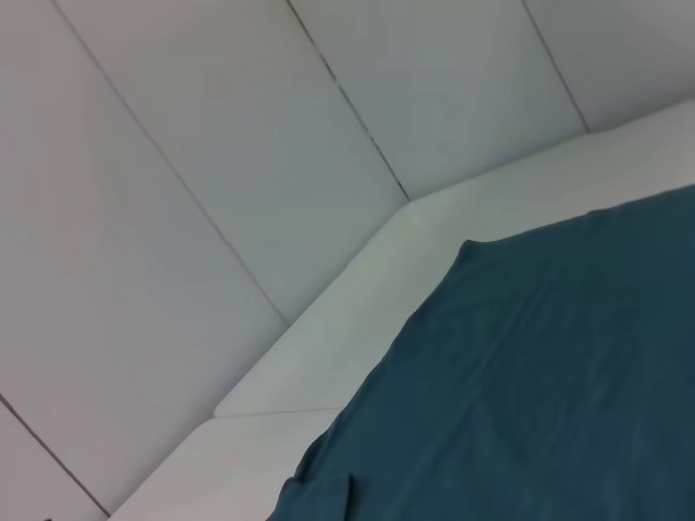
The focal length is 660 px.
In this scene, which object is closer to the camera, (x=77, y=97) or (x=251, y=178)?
(x=77, y=97)

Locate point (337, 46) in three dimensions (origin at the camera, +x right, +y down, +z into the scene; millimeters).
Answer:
(-30, -404, 1226)

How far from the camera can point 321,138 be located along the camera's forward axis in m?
1.242

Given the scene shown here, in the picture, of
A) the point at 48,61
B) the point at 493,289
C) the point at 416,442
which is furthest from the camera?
the point at 48,61

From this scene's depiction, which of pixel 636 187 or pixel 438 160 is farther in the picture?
pixel 438 160

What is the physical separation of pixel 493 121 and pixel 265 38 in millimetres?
436

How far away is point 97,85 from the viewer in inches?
37.84

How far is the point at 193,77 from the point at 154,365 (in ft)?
1.539

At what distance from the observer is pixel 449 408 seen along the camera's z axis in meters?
0.585

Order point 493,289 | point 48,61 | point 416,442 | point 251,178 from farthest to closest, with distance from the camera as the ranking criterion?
1. point 251,178
2. point 48,61
3. point 493,289
4. point 416,442

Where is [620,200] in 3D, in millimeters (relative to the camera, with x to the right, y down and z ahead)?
(302, -72, 751)

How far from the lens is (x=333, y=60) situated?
1249 millimetres

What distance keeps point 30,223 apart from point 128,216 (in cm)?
13.2

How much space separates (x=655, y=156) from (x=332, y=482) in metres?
0.540

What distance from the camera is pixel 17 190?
2.829 feet

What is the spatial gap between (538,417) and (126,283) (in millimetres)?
639

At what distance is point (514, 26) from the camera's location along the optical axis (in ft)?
3.339

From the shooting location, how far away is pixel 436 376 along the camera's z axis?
65.2cm

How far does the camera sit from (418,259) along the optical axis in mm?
995

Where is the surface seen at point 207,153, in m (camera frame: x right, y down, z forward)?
(-0.235, -0.179, 1.069)

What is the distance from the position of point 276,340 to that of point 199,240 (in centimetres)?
20.8

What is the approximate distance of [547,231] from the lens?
0.792 m

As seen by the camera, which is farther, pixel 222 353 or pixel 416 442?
pixel 222 353
